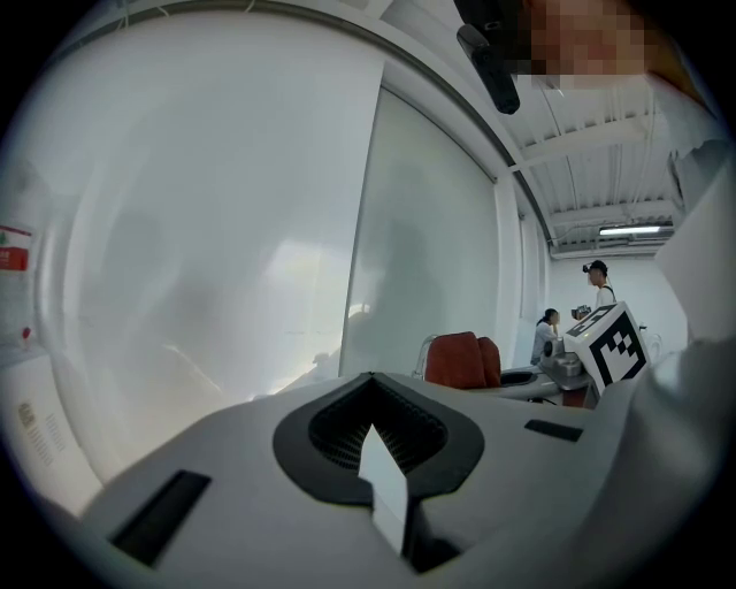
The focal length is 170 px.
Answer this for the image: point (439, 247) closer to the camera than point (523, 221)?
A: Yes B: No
A: Yes
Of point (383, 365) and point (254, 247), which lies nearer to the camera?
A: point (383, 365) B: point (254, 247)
B: point (254, 247)
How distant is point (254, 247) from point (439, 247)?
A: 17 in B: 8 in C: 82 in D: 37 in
D: 37 in
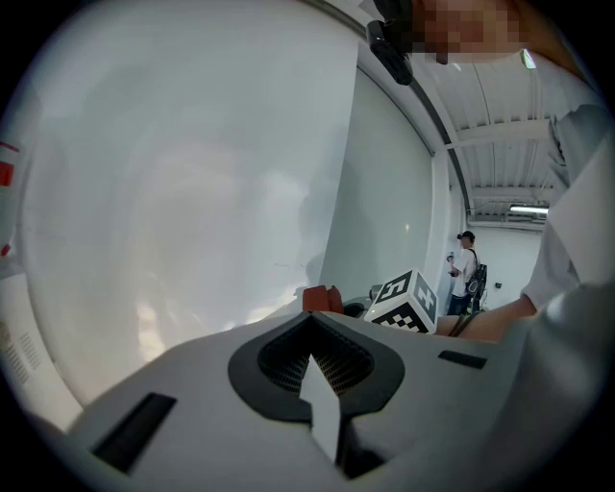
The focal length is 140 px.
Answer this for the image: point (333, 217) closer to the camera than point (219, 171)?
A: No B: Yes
A: No
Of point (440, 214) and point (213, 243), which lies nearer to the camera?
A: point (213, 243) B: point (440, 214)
A: point (213, 243)
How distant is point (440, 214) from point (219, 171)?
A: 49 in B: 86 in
B: 86 in
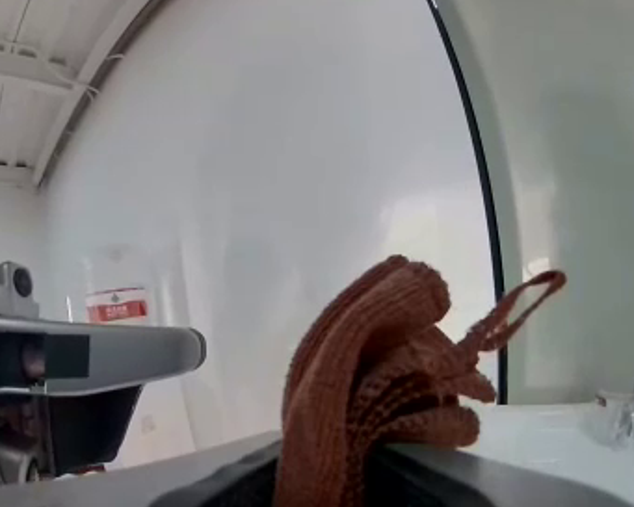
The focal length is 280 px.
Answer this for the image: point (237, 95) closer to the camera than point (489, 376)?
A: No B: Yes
A: No
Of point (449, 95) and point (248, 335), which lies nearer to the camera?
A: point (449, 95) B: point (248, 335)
A: point (449, 95)
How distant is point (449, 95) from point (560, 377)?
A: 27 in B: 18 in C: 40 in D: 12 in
A: 27 in
